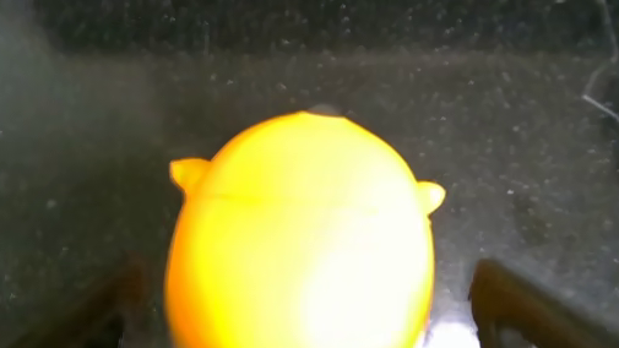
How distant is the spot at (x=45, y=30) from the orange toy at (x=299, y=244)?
About 23.9 centimeters.
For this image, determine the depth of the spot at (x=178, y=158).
About 20.9 centimeters.
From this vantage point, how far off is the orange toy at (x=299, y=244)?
About 7.2 centimeters.
